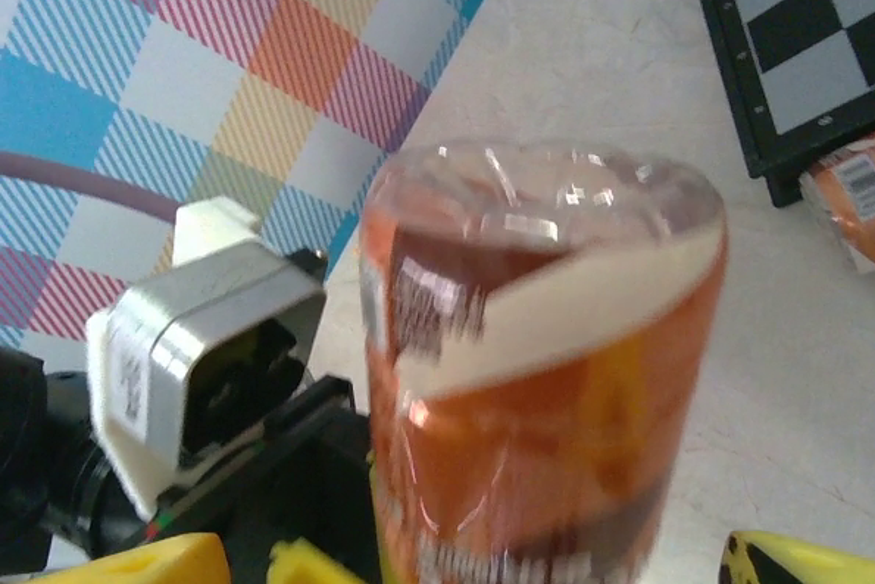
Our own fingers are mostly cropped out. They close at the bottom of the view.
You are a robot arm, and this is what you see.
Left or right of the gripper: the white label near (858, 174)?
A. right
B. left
A. right
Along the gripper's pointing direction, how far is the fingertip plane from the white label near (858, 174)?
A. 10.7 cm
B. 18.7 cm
B. 18.7 cm
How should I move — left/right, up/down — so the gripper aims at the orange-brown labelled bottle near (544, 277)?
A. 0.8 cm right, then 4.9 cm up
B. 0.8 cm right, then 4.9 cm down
A. 0.8 cm right, then 4.9 cm up
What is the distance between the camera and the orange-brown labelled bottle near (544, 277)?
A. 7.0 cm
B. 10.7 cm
A. 7.0 cm
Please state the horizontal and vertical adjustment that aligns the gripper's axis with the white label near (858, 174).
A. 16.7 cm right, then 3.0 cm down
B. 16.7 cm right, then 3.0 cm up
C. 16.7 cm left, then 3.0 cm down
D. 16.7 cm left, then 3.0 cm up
B. 16.7 cm right, then 3.0 cm up
